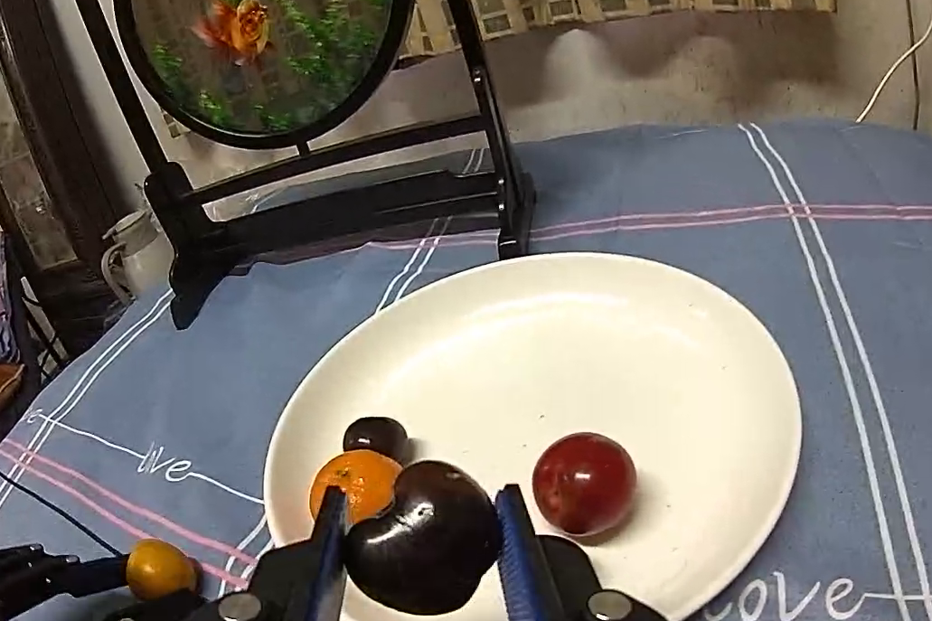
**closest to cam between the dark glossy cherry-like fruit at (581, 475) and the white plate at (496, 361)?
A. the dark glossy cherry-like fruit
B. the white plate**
A. the dark glossy cherry-like fruit

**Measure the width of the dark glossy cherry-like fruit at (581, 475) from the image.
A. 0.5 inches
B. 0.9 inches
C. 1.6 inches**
C. 1.6 inches

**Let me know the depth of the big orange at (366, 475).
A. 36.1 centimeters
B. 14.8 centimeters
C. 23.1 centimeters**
C. 23.1 centimeters

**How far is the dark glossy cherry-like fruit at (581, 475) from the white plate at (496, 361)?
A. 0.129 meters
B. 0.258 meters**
A. 0.129 meters

